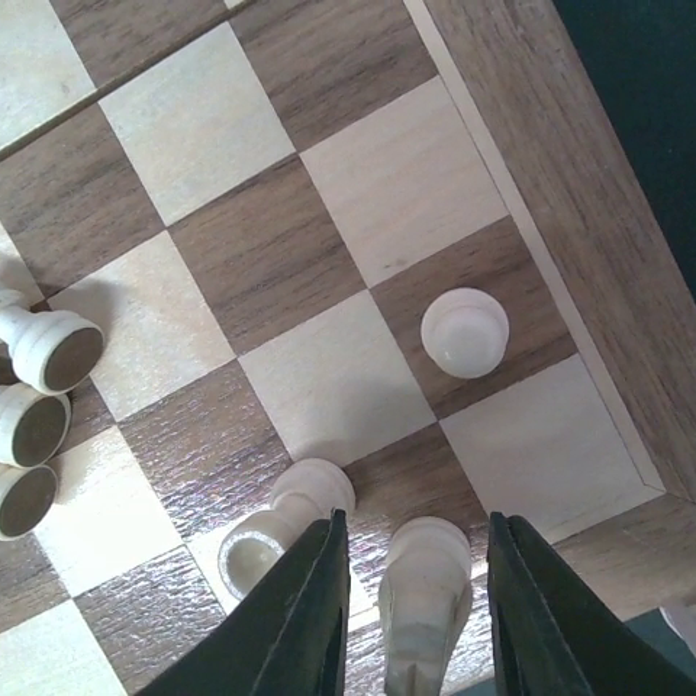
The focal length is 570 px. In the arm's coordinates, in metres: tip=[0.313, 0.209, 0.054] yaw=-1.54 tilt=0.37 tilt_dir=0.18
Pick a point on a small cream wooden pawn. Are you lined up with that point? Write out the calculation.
Small cream wooden pawn: pixel (3, 499)
Where the gripper would land: (418, 547)
Offset right in the image ≈ -0.079 m
Offset up in the image ≈ 0.004 m
Image right, in the arm's axes = (cos(yaw), sin(yaw)) = (cos(-1.54), sin(-1.54)) = (0.031, -1.000)
Image up, in the arm's axes = (-sin(yaw), cos(yaw)) = (1.000, 0.031)
Move = offset right × image right + offset up × image up = -0.079 × (0.031, -1.000) + 0.004 × (1.000, 0.031) = (0.002, 0.079) m
New position = tip + move = (0.313, 0.209) + (0.002, 0.079) = (0.315, 0.288) m
Distance to move = √(0.002² + 0.079²) = 0.079 m
Lined up (within 0.02 m)? 0.079 ≥ 0.02, so no
